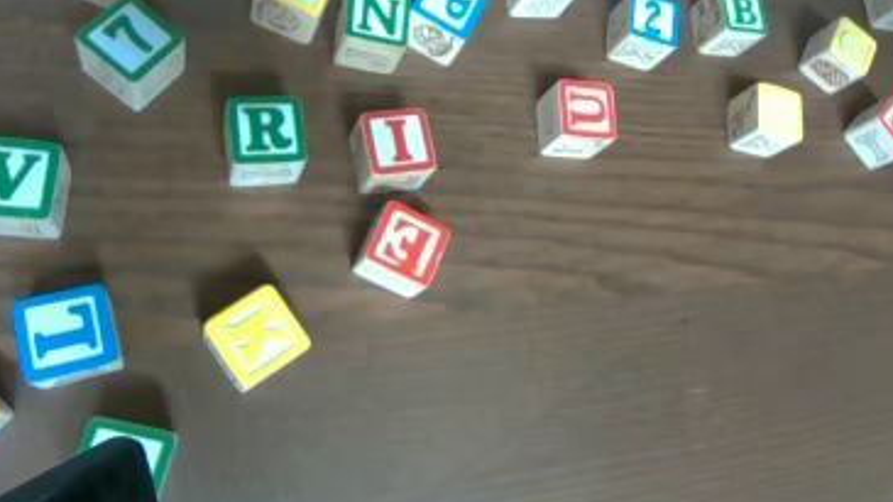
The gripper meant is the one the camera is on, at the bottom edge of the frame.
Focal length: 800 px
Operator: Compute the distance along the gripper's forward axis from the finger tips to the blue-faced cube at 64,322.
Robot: Close to 165 mm.
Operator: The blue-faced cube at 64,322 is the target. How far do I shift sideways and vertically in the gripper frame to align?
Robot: Go 166 mm to the left and 91 mm down.
